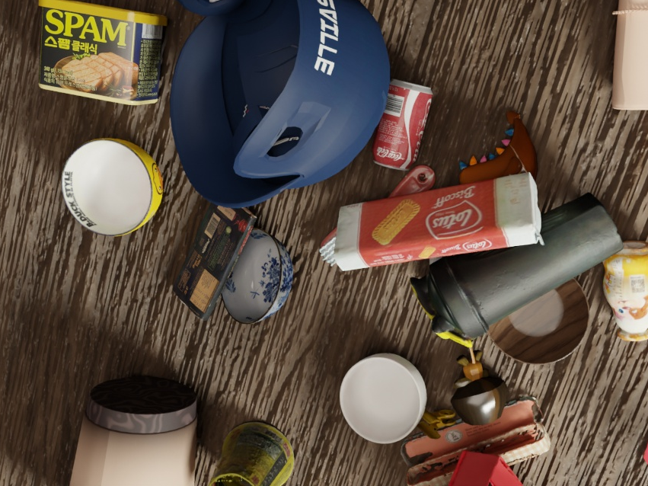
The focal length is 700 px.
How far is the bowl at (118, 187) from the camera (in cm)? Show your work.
Edge pixels: (61, 187), (163, 187)
Actual size ≈ 12.5 cm
Size in pixels = 163 - 61 = 102 px
Depth = focal length * actual size / size in pixels = 700 * 12.5 / 102 = 85.8 cm
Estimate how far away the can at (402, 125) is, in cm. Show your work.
Edge pixels: (413, 83), (389, 168)
Actual size ≈ 10.1 cm
Size in pixels = sqrt((413 - 389)^2 + (168 - 83)^2) = 88 px
Depth = focal length * actual size / size in pixels = 700 * 10.1 / 88 = 80.3 cm
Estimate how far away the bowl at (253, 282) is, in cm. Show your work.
Edge pixels: (279, 241), (239, 322)
Actual size ≈ 11.0 cm
Size in pixels = sqrt((279 - 239)^2 + (322 - 241)^2) = 90 px
Depth = focal length * actual size / size in pixels = 700 * 11.0 / 90 = 85.6 cm
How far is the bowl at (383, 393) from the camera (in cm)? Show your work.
Edge pixels: (383, 353), (383, 444)
Actual size ≈ 11.1 cm
Size in pixels = 444 - 353 = 91 px
Depth = focal length * actual size / size in pixels = 700 * 11.1 / 91 = 85.4 cm
